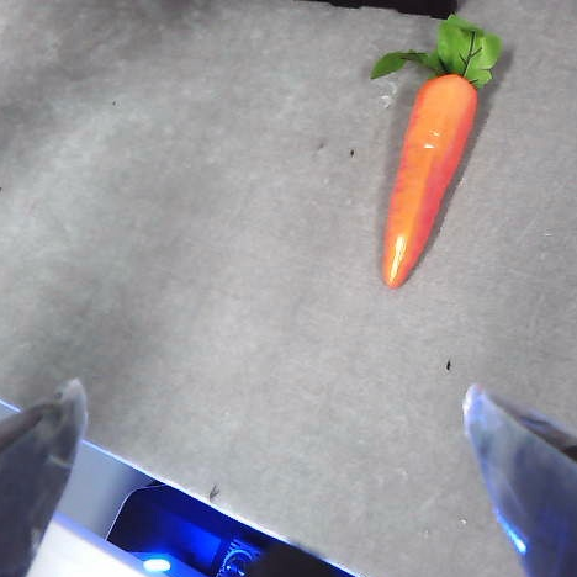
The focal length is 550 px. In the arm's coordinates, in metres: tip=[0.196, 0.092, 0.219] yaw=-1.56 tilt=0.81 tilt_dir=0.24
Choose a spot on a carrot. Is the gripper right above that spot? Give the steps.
Carrot: pixel (429, 174)
Spot straight below the gripper: (360, 480)
Gap right in the image ≈ 0.056 m
Gap up in the image ≈ 0.177 m
Image right, in the arm's axes = (cos(yaw), sin(yaw)) = (cos(-1.56), sin(-1.56)) = (0.011, -1.000)
Image up, in the arm's axes = (-sin(yaw), cos(yaw)) = (1.000, 0.011)
Move = gap right × image right + gap up × image up = 0.056 × (0.011, -1.000) + 0.177 × (1.000, 0.011) = (0.178, -0.054) m
Target = tip + move = (0.196, 0.092) + (0.178, -0.054) = (0.374, 0.038) m
Length of the move = √(0.178² + (-0.054)²) = 0.186 m
Lined up (within 0.02 m)? 0.186 ≥ 0.02, so no
